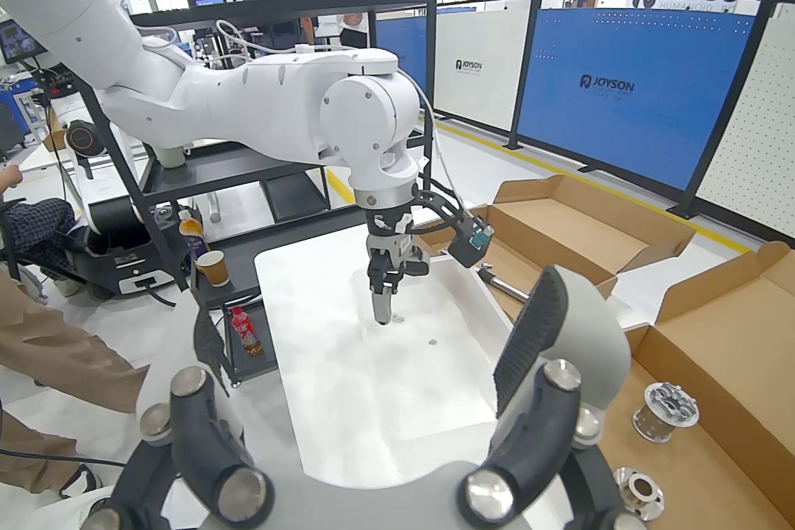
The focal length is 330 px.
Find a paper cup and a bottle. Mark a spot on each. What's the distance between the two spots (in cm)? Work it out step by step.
Paper cup: at (212, 263), depth: about 107.7 cm
Bottle: at (242, 323), depth: about 117.3 cm
Offset across the image: about 22.7 cm
Depth offset = 117.3 - 107.7 = 9.6 cm
Total distance = sqrt(offset across the image^2 + depth offset^2) = sqrt(22.7^2 + 9.6^2) = 24.6 cm
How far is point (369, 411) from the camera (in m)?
0.43
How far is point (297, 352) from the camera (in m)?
0.51
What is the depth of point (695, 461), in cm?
35.2
